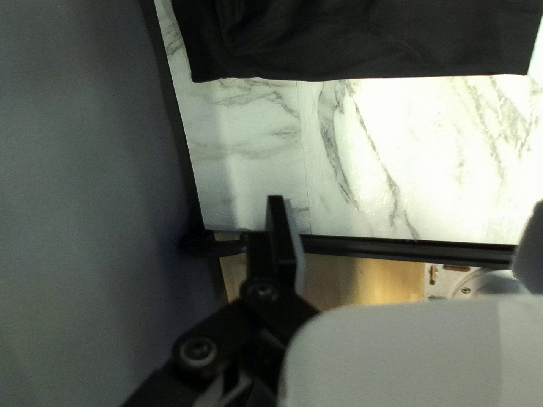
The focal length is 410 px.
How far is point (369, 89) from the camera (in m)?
0.428
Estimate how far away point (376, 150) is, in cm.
45.6
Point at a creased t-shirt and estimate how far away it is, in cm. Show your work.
Position in the image: (305, 40)
Opposite edges: (184, 41), (534, 41)
Span in pixels = 534 - 184 = 350 px
Actual span ≈ 34.0 cm
Distance from the camera = focal length · actual span / span in pixels = 410 · 34.0 / 350 = 39.8 cm
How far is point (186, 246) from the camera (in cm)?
58.7
